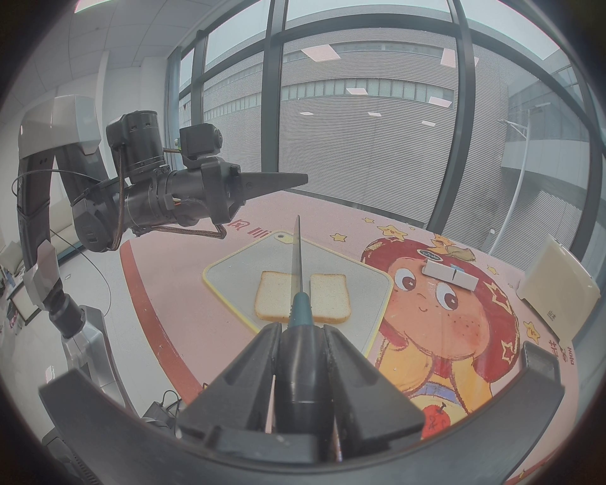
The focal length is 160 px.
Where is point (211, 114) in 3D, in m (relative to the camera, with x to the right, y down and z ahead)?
(-1.176, -1.692, 1.661)

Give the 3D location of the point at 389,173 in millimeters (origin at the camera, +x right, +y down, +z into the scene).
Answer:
(633, -495, 1033)

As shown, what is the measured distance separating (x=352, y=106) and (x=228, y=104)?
1453mm

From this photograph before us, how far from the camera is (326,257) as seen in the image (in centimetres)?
29.3

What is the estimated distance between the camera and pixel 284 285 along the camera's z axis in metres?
0.216

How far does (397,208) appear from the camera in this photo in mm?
1098

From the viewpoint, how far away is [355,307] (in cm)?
20.2

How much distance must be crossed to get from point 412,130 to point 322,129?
0.670m

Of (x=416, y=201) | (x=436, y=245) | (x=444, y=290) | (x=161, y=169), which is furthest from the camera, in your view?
(x=416, y=201)

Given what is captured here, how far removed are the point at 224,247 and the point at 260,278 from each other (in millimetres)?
117

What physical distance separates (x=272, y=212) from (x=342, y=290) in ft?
1.080

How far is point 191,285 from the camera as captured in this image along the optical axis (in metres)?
0.214

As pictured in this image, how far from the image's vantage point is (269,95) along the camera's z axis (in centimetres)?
109.3

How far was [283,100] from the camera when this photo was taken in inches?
45.98

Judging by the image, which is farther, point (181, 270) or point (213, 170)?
point (181, 270)

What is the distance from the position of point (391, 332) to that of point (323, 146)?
1.362 metres

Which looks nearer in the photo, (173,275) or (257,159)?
(173,275)

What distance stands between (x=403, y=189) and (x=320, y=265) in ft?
3.616

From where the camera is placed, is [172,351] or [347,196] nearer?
[172,351]

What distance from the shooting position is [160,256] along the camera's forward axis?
26.2 centimetres

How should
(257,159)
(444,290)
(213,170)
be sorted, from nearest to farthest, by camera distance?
1. (213,170)
2. (444,290)
3. (257,159)

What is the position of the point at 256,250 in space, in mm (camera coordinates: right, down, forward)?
(-81, 13, 301)

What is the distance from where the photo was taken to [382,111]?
860mm
